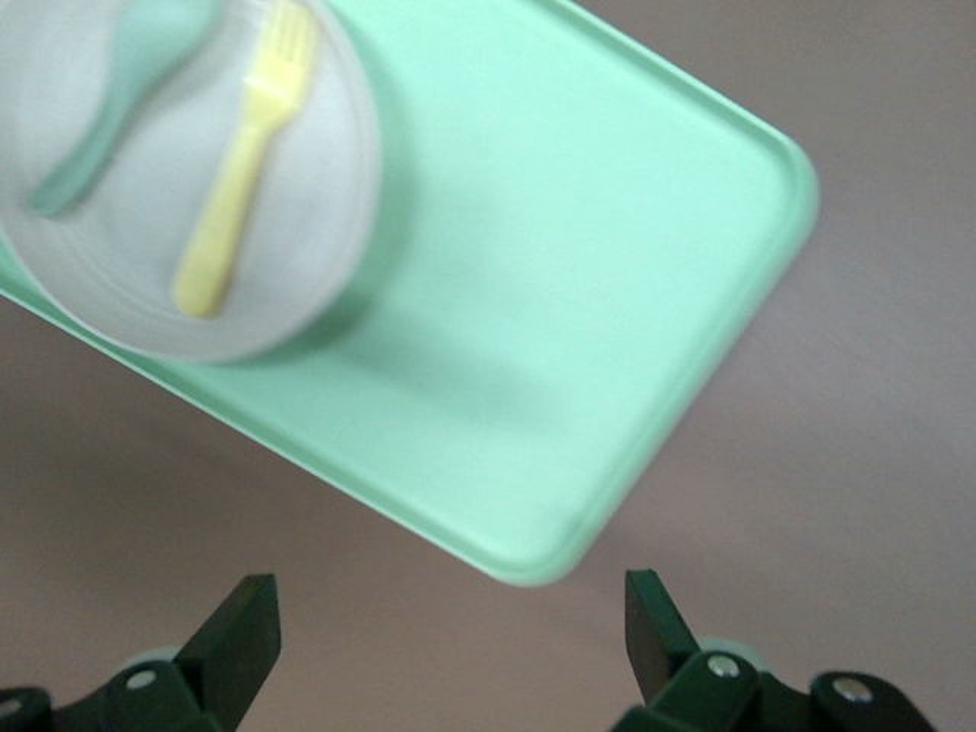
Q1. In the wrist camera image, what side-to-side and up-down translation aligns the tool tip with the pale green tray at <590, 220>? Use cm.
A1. 6.2 cm to the right and 11.8 cm up, roughly.

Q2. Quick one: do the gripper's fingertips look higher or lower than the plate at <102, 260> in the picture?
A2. In the picture, the gripper's fingertips appear lower than the plate at <102, 260>.

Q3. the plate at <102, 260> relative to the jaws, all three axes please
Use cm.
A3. Roughly 19.8 cm to the left, 10.0 cm up and 16.7 cm forward.

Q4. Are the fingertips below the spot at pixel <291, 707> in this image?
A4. No.

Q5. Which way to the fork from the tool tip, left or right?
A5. Going by the photo, left.

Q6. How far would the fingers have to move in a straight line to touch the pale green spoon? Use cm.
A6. Looks like 27.6 cm.

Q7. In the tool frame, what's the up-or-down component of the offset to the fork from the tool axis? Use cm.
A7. Go 18.3 cm up.

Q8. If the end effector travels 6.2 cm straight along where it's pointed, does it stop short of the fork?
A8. yes

